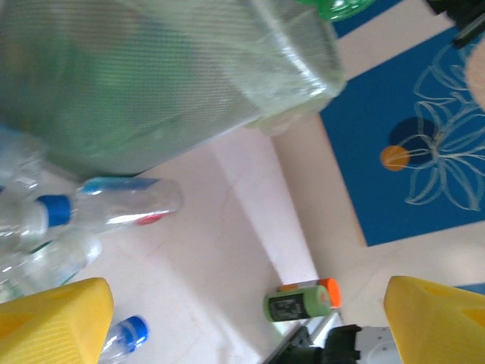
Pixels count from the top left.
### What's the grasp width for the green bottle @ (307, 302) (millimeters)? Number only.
46

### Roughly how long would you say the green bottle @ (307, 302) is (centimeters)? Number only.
11.5

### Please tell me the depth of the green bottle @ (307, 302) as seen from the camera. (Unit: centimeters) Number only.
48.6

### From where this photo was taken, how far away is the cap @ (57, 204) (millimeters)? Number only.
271

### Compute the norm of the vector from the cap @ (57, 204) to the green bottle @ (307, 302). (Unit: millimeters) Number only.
392

